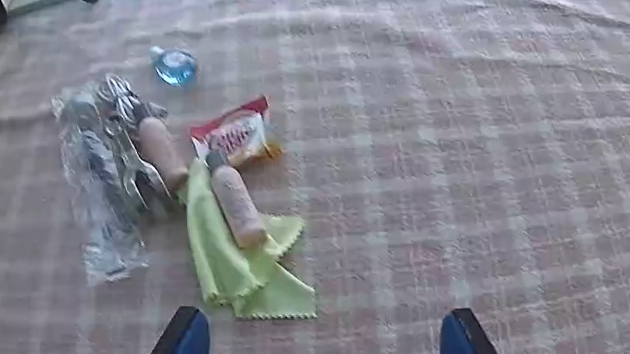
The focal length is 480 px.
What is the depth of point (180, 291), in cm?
28.2
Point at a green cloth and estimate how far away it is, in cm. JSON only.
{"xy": [247, 281], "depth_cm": 27.0}
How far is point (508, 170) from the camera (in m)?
0.315
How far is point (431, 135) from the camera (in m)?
0.336
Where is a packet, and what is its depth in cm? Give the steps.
Location: (243, 132)
Opposite edges: (194, 148), (269, 126)
Size in the image = √((269 - 194)² + (148 - 126)²) = 78 px
Physical size ≈ 5.8 cm
Distance = focal length · physical size / size in the image = 480 · 5.8 / 78 = 35.7 cm
